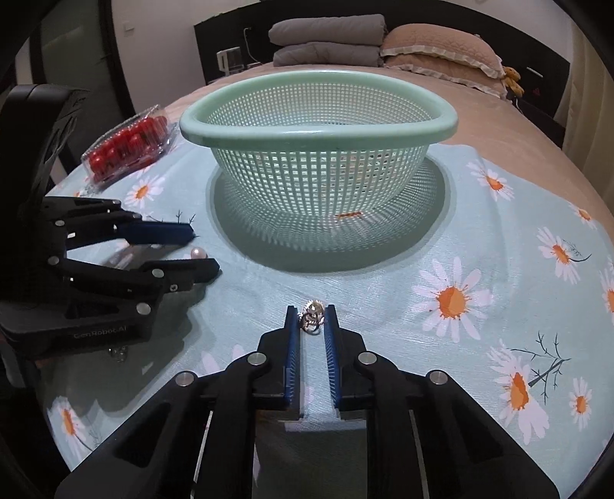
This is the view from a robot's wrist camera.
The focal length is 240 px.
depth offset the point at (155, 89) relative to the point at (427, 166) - 107.8 centimetres.
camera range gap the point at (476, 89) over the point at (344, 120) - 47.1 centimetres.
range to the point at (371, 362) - 7.5 centimetres.
